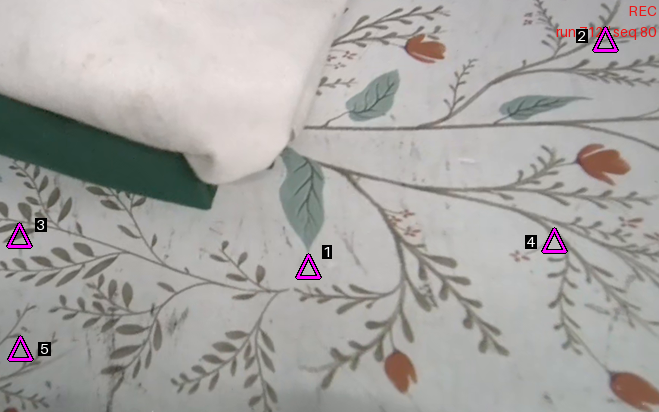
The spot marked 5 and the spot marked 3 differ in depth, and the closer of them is the spot marked 5.
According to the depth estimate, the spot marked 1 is 162 mm from the camera.
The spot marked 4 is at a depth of 179 mm.
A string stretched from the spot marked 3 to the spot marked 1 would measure 98 mm.
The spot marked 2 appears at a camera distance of 240 mm.
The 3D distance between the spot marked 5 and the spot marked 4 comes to 164 mm.
